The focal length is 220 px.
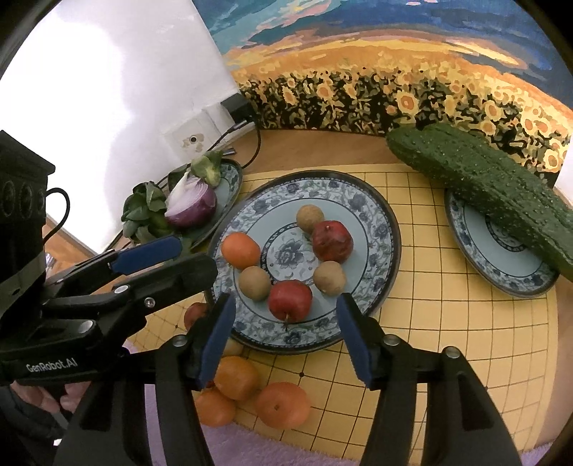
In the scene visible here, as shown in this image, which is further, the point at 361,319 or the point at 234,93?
the point at 234,93

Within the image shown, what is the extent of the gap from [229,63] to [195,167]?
0.642ft

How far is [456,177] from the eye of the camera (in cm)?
12.9

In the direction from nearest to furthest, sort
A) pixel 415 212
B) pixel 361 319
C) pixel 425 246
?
pixel 361 319, pixel 425 246, pixel 415 212

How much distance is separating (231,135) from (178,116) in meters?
0.113

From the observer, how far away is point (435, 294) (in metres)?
0.134

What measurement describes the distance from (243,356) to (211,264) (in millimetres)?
101

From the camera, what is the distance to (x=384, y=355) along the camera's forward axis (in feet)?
0.232

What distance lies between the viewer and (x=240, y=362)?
136 mm

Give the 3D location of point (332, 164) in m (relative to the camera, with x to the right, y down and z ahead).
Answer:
(0.055, -0.093, 0.256)

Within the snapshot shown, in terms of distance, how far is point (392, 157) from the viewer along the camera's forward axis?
0.227 metres

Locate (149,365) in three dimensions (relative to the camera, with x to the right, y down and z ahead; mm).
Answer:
(-52, 47, 61)

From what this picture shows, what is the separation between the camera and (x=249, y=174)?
0.995 ft

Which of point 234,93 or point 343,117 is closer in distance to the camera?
point 343,117

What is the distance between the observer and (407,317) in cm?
13.5

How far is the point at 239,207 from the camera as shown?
9.27 inches

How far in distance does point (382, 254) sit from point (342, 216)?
0.181 ft
